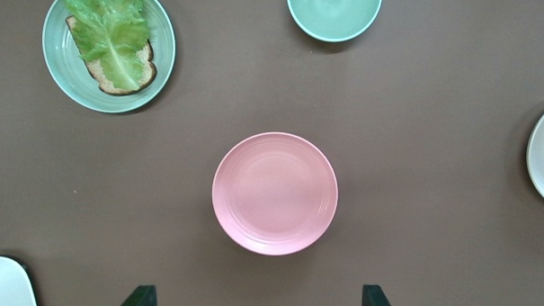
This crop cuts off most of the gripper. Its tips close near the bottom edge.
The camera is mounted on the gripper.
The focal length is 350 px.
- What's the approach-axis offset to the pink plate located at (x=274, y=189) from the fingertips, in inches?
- 15.9 inches.
